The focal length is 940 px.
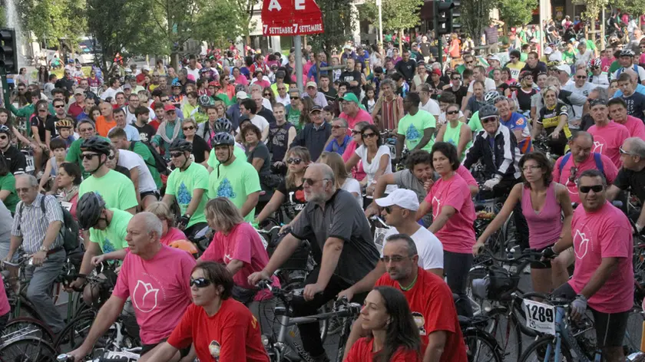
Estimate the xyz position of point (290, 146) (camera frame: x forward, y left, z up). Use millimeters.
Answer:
(13688, 462, 495)

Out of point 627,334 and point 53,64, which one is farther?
point 53,64

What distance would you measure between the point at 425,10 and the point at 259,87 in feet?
131

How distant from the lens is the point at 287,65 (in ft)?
97.2

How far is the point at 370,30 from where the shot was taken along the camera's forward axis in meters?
60.1

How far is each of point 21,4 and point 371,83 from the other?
2764 cm

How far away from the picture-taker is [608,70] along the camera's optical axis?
20828mm

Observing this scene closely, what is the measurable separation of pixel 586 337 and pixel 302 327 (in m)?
2.05

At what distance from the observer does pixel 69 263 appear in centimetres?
907

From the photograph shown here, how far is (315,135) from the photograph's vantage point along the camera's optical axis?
521 inches

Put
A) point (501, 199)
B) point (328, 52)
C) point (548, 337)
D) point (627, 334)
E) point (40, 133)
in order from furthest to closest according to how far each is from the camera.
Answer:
1. point (328, 52)
2. point (40, 133)
3. point (501, 199)
4. point (627, 334)
5. point (548, 337)

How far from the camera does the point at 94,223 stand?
305 inches

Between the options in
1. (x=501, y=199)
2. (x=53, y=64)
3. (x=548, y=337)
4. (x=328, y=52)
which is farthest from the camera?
(x=53, y=64)

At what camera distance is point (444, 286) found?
5332mm

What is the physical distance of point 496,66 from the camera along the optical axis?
72.4 feet

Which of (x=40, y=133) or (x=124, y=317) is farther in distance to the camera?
(x=40, y=133)

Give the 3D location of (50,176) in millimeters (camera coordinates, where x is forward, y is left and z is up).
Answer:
(13438, 3874, 60)

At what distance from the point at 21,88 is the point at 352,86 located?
7.51 meters

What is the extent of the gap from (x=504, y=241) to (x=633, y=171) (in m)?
2.07

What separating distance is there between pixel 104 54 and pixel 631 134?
18.3 metres

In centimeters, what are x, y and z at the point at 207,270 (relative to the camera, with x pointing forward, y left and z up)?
(559, 68, -53)

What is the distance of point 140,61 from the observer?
45562 mm

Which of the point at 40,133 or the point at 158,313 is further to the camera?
the point at 40,133
